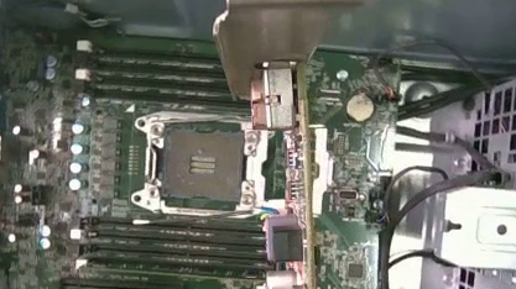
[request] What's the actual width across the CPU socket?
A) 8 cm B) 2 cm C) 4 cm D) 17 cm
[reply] A) 8 cm
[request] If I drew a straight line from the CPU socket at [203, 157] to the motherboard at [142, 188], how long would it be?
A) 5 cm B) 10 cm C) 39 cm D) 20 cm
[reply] A) 5 cm
